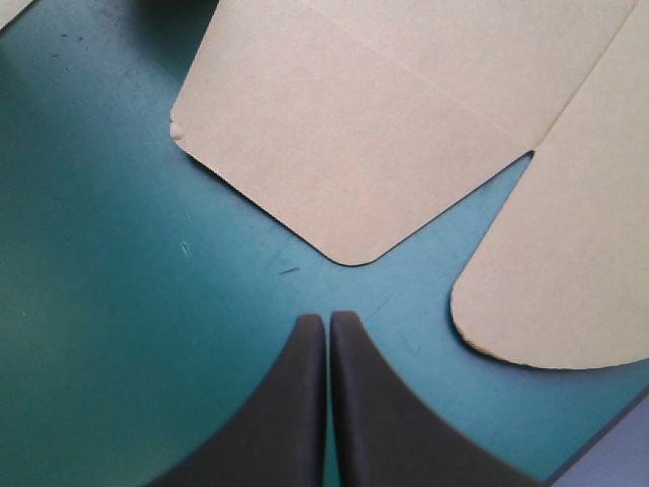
For the box @ (349, 152), what's the left/right correction for the gripper (cm)? Answer: Right by 1.4 cm.
How far is the box @ (349, 152) in front of your fingers, counting only the direction they point (cm)? Answer: About 14.5 cm.
Up or down in my own frame, to aim at the box @ (349, 152)? Answer: Up.
